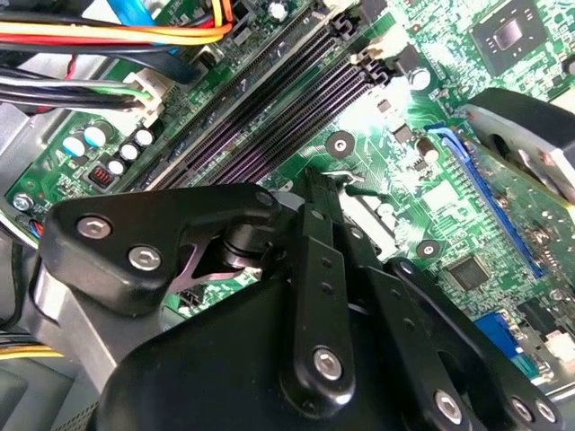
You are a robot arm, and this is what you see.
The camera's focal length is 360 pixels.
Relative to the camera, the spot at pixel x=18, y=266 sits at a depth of 18.4 cm.
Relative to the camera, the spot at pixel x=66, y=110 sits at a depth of 14.5 cm.
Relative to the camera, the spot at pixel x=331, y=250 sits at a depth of 10.1 cm.
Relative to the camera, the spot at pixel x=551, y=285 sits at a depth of 19.9 cm.
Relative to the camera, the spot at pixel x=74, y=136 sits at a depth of 13.4 cm.
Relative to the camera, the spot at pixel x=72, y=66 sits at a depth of 12.2 cm.
